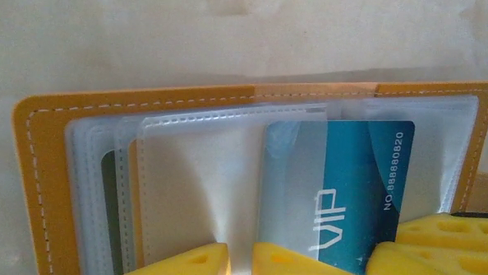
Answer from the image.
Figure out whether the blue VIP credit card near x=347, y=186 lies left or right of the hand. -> Right
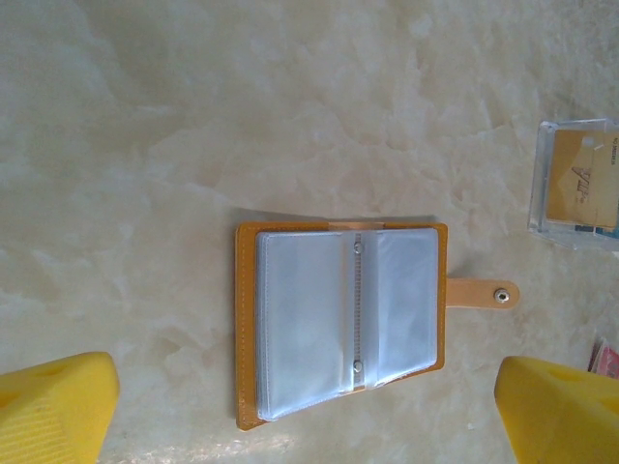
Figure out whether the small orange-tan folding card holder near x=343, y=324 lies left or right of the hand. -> Right
